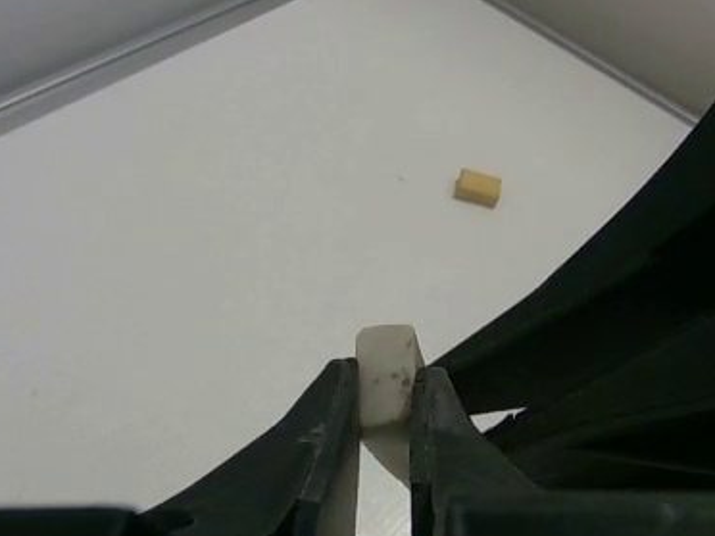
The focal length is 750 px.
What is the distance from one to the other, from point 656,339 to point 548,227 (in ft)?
1.387

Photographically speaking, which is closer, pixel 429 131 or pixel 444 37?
pixel 429 131

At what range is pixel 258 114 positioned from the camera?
0.599m

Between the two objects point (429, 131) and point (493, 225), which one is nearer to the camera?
point (493, 225)

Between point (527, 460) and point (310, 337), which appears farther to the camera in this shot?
point (310, 337)

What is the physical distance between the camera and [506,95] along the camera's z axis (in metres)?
0.667

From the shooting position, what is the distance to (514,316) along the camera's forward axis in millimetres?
161

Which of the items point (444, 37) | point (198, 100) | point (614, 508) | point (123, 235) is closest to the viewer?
point (614, 508)

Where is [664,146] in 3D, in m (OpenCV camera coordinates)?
(0.274, -0.108, 0.656)

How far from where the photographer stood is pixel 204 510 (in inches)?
3.08

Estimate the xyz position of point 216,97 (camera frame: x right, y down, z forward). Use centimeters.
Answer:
(-11.0, -13.4, 60.5)

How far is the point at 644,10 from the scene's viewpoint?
2.519 feet

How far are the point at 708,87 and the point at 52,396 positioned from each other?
2.260 ft

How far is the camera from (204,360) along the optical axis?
1.476ft

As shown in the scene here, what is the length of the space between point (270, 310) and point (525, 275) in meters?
0.184

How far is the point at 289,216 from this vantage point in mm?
534

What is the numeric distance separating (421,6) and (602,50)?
22.6 cm

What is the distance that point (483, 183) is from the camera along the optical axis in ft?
1.870

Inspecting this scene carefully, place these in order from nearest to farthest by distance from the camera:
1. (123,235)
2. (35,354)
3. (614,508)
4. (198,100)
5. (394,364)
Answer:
(614,508) < (394,364) < (35,354) < (123,235) < (198,100)

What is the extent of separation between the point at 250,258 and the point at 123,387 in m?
0.120

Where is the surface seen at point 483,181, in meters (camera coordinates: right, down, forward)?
(0.097, -0.066, 0.571)

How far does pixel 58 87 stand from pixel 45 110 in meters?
0.036

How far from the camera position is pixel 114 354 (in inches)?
17.44
